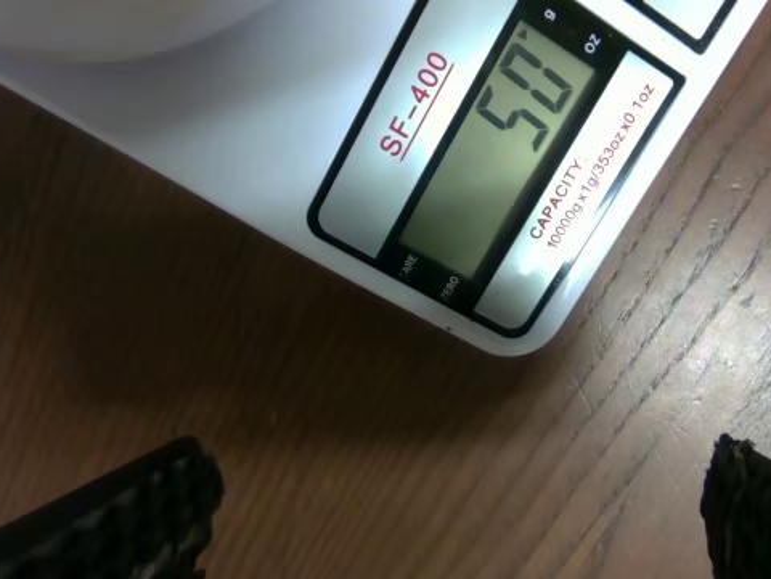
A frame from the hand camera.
right or left: to end up in the horizontal centre of the frame, which way does the display at (521,111) move?
[A] right
[B] left
[B] left
Is the display at (521,111) narrow enough for a 9.2mm grip?
[A] No
[B] Yes
[A] No
the spot where the display at (521,111) is: what camera-relative move (left/right, up/down, forward/back) gets the scale at (436,137) there?
18mm right, then 6mm up, then 1mm forward
